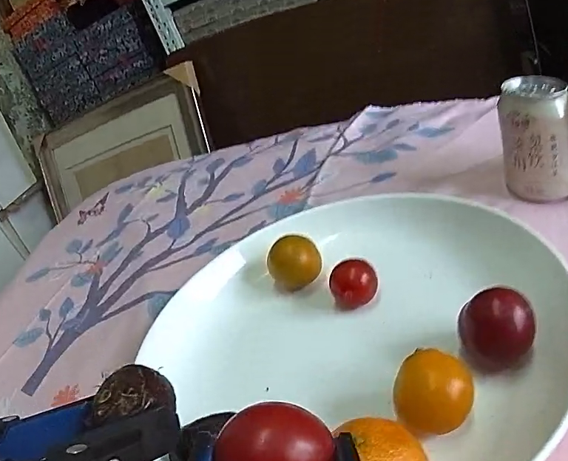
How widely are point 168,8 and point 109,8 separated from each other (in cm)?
38.0

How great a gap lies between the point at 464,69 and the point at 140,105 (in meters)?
0.867

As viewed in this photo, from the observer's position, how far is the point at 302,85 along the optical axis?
1.145m

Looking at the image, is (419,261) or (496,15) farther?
(496,15)

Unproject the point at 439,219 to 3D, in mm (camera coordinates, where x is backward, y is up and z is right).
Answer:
(-305, 10, 107)

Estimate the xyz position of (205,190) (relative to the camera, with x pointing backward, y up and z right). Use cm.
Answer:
(-54.7, 4.9, -9.3)

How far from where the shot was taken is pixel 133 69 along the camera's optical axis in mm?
1338

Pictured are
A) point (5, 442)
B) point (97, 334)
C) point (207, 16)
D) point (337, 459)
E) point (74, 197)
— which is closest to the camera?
point (337, 459)

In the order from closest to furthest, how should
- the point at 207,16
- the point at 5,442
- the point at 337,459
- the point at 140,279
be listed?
the point at 337,459, the point at 5,442, the point at 140,279, the point at 207,16

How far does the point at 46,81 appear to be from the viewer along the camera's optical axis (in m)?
1.420

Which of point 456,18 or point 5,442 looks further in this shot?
point 456,18

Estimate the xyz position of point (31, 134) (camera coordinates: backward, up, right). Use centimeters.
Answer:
(-145.2, 39.4, -89.6)

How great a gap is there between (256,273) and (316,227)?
57 mm

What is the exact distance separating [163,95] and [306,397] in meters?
1.140

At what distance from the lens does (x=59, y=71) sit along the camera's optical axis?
54.67 inches

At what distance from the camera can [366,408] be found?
216 millimetres

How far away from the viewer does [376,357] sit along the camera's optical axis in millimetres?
243

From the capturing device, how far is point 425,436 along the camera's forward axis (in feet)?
0.624

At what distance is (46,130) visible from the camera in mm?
1512

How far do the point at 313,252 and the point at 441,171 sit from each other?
0.579 ft

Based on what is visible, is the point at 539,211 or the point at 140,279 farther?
the point at 140,279

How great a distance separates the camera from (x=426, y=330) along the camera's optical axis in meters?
0.248

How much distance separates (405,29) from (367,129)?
618 millimetres
